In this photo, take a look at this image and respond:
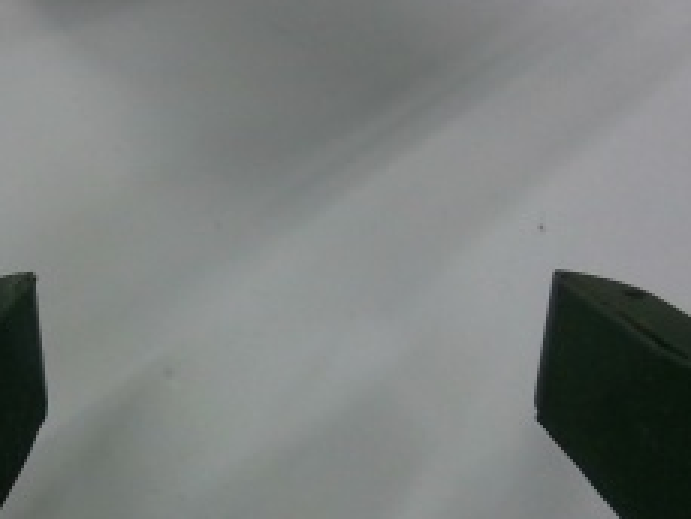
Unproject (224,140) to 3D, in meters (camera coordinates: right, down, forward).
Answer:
(-0.030, -0.029, 0.160)

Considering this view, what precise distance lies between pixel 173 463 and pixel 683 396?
0.080 meters

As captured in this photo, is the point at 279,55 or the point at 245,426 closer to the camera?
the point at 245,426

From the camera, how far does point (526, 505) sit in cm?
12.6

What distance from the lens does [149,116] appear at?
15.8 cm

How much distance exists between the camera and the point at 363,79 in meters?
0.182

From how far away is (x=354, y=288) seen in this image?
0.144m

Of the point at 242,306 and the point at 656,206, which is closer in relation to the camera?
the point at 242,306

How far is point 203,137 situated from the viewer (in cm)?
15.8

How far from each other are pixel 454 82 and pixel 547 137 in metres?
0.029

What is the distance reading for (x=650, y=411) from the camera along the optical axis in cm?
8.1

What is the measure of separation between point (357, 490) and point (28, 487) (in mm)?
58

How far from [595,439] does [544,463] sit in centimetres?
4.6

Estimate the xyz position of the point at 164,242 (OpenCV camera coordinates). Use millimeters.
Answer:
(-40, -4, 139)

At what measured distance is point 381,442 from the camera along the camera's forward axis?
0.126 m

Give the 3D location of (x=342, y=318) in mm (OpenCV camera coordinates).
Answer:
(-1, 12, 139)

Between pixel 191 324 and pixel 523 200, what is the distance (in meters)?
0.088

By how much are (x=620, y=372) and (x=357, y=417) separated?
0.181ft

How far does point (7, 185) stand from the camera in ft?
0.452

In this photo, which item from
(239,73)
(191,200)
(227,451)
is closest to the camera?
(227,451)

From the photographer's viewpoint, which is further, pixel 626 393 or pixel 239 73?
pixel 239 73

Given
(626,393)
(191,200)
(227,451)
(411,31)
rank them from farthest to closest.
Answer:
(411,31), (191,200), (227,451), (626,393)

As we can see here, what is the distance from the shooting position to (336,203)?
0.156 meters
